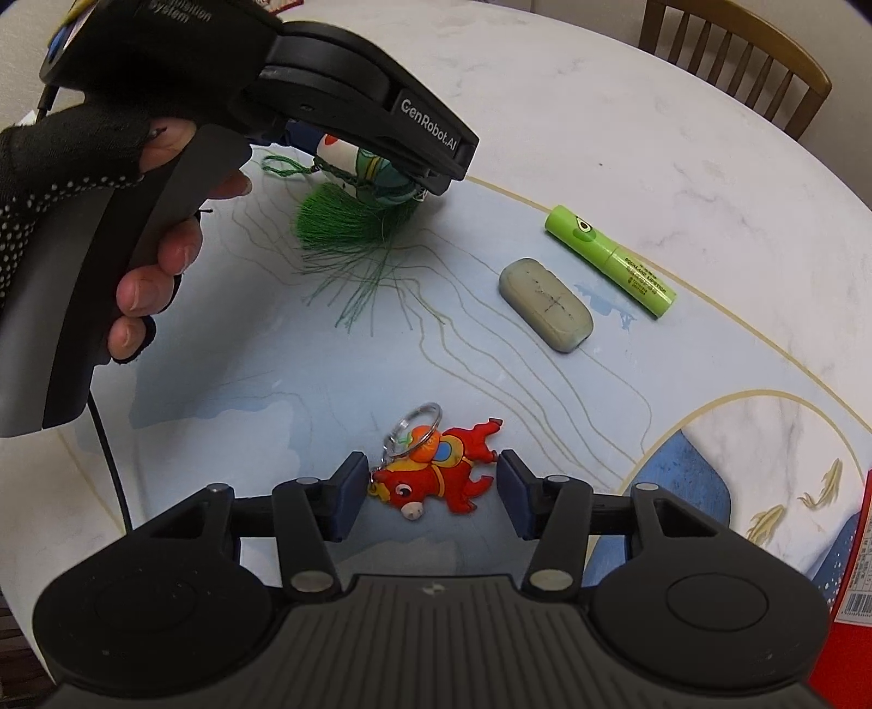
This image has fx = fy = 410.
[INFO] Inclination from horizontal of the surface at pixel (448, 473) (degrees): 6
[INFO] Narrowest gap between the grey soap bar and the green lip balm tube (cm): 2.6
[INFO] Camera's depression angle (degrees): 68
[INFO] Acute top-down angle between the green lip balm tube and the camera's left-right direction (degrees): 44
